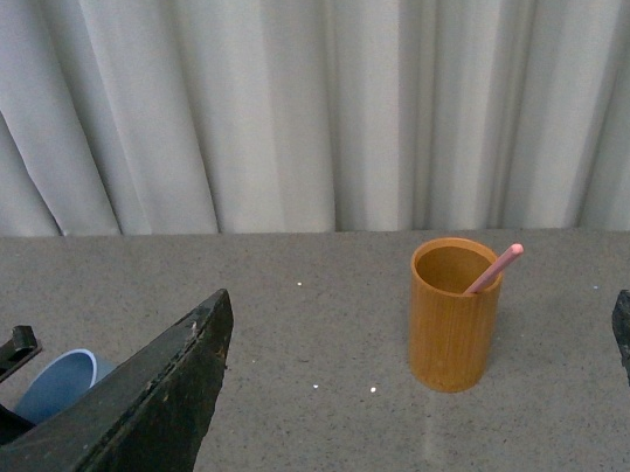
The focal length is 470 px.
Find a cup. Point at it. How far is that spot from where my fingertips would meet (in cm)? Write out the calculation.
Where the fingertips would meet: at (410, 302), depth ≈ 10.0 cm
Cup: at (452, 323), depth ≈ 39.8 cm
Forward = object depth − fingertip depth = 39.8 − 10.0 = 29.8 cm
Right of the fingertips ≈ 5.9 cm
Down from the fingertips ≈ 8.5 cm
Total distance = √(forward² + right² + down²) = √(29.8² + 5.9² + 8.5²) = 31.5 cm
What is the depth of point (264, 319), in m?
0.531
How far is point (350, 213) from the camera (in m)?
0.716
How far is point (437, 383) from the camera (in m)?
0.444
